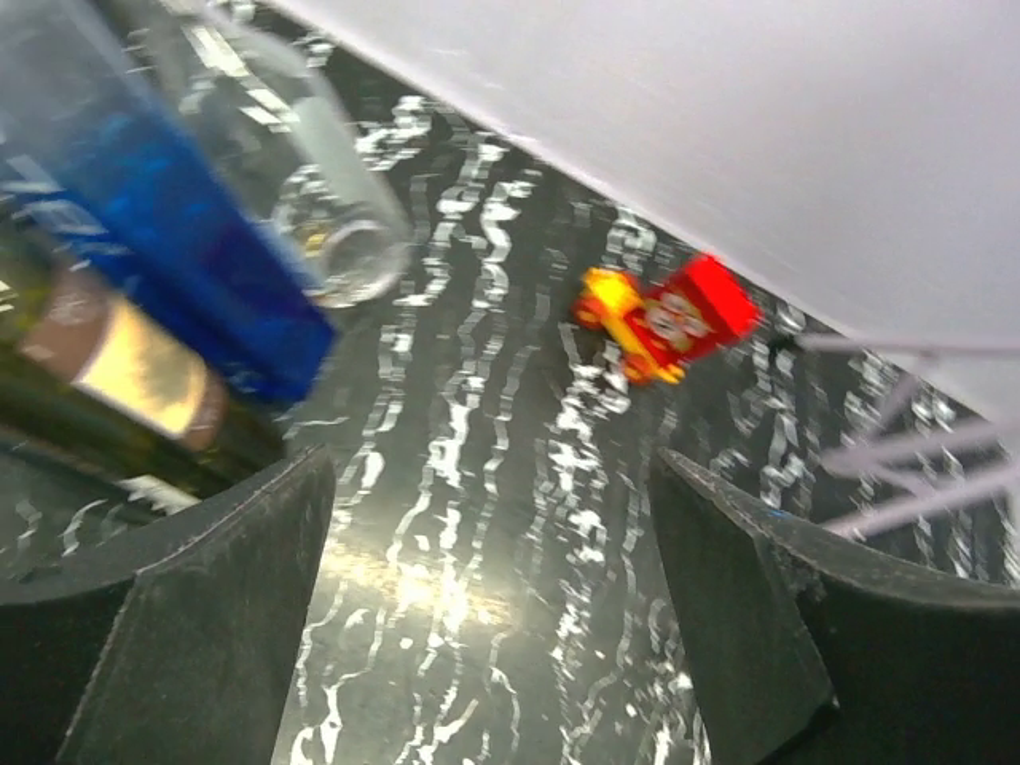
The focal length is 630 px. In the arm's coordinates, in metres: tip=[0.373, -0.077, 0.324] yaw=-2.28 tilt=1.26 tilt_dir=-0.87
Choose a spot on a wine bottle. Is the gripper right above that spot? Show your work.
Wine bottle: pixel (113, 383)
Going straight down, the gripper lands at: (292, 557)
Error right in the image ≈ -0.103 m
Error up in the image ≈ 0.060 m
Image right, in the arm's axes = (cos(yaw), sin(yaw)) = (cos(-2.28), sin(-2.28)) = (-0.651, -0.759)
Image up, in the arm's axes = (-sin(yaw), cos(yaw)) = (0.759, -0.651)
Move = error right * image right + error up * image up = -0.103 * (-0.651, -0.759) + 0.060 * (0.759, -0.651) = (0.113, 0.039) m
New position = tip + move = (0.373, -0.077) + (0.113, 0.039) = (0.486, -0.038) m
Distance to move = sqrt(0.113^2 + 0.039^2) = 0.120 m
Lined up (within 0.02 m)? 0.120 >= 0.02, so no
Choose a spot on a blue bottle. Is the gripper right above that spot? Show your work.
Blue bottle: pixel (176, 239)
Going straight down, the gripper lands at: (292, 557)
Error right in the image ≈ -0.090 m
Error up in the image ≈ 0.131 m
Image right, in the arm's axes = (cos(yaw), sin(yaw)) = (cos(-2.28), sin(-2.28)) = (-0.651, -0.759)
Image up, in the arm's axes = (-sin(yaw), cos(yaw)) = (0.759, -0.651)
Move = error right * image right + error up * image up = -0.090 * (-0.651, -0.759) + 0.131 * (0.759, -0.651) = (0.158, -0.017) m
New position = tip + move = (0.373, -0.077) + (0.158, -0.017) = (0.531, -0.094) m
Distance to move = sqrt(0.158^2 + (-0.017)^2) = 0.159 m
Lined up (within 0.02 m)? 0.159 >= 0.02, so no
